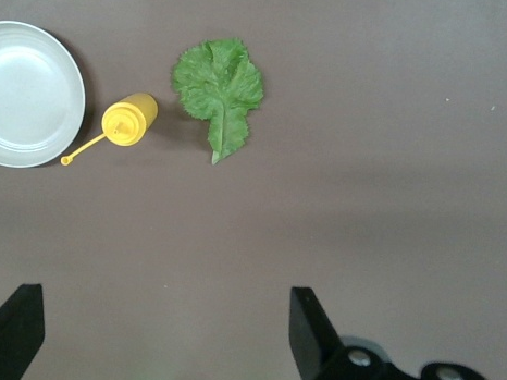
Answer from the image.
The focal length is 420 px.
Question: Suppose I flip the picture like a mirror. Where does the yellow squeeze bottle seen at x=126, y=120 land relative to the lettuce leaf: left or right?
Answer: Right.

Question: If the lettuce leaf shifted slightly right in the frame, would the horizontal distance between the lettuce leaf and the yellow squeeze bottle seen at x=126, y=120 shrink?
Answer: No.

